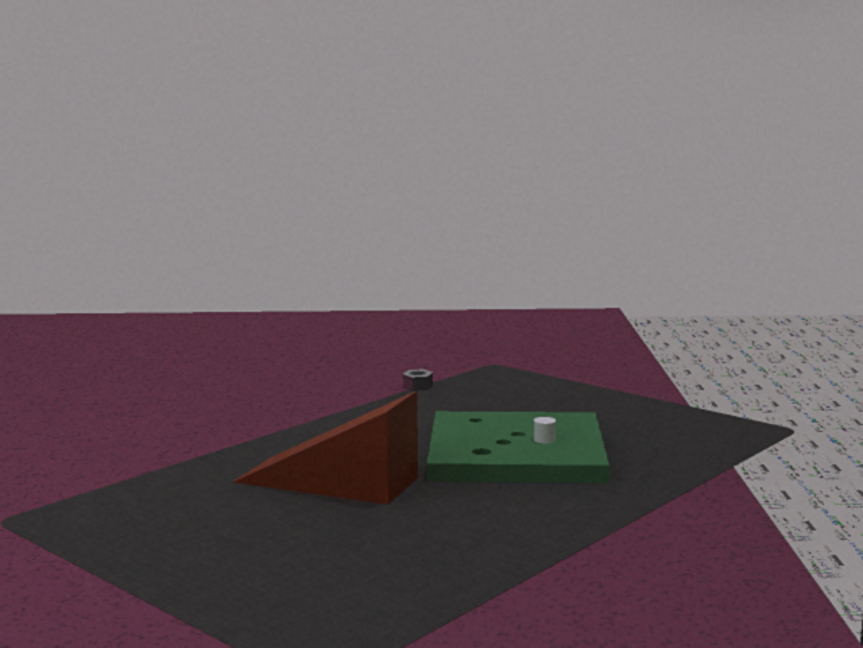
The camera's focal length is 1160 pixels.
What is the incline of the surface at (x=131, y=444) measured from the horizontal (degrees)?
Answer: 0
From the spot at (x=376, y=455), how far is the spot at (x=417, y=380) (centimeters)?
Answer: 28.8
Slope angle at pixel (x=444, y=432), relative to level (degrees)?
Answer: 0
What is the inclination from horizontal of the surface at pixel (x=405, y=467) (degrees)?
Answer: 90
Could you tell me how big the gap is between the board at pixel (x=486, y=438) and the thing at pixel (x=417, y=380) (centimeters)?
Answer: 11.5
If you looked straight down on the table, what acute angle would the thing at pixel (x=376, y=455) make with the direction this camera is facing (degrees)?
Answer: 68
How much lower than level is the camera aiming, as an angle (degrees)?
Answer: 13
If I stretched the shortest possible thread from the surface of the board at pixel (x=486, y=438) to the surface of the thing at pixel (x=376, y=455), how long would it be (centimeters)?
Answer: 0.7
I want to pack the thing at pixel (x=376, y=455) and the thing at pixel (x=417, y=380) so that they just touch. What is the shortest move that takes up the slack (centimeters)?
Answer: 21.5
